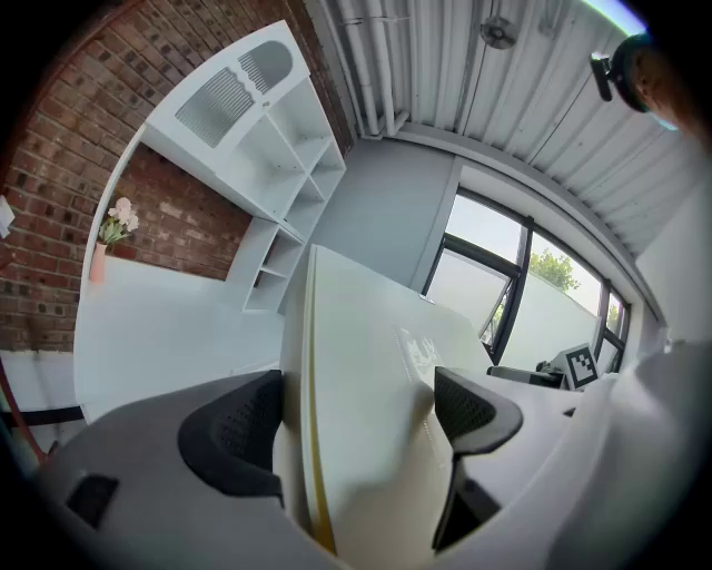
Compute the depth of the spot at column 216, row 300 in camera coordinates. Use m.
0.73 m

What's the depth to the spot at column 334, row 194? Use m.
1.47 m

Can you tell how far the spot at column 498, row 315 is from the camera? Use m.
1.41 m

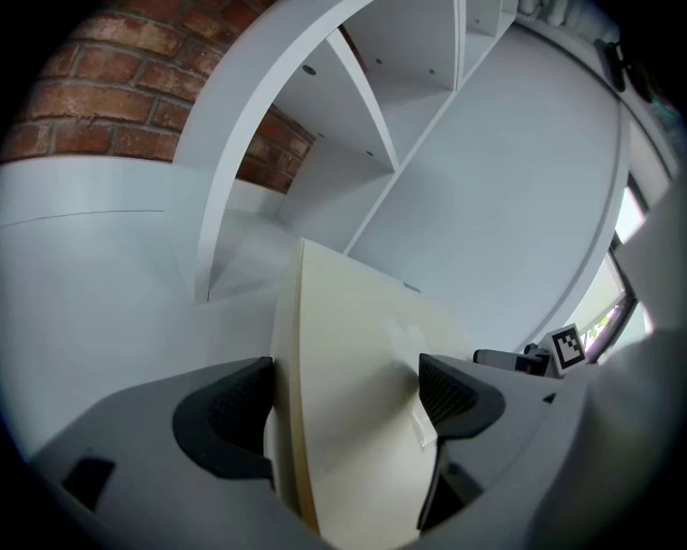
Compute the depth of the spot at column 411, row 161 in camera coordinates. Use m.
0.53 m

What's the depth to the spot at column 306, row 222? Use m.
0.37 m

Can you tell how far the spot at column 277, row 250 is from the camera? Use m.
0.27 m

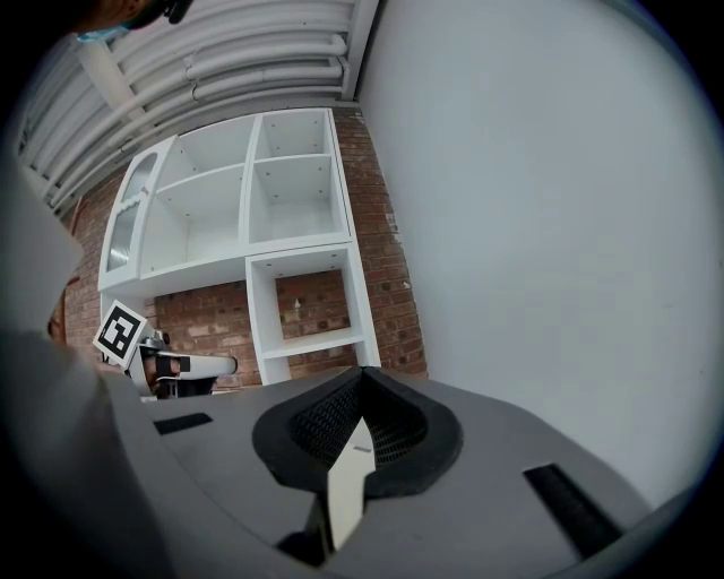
Compute the depth of the spot at column 299, row 322 in camera coordinates. Use m.
0.68 m

What's the depth to the spot at column 352, row 251? Use m.
0.45 m

Can you tell how far the spot at column 438, row 248 is from the camera? Use m.
0.59 m

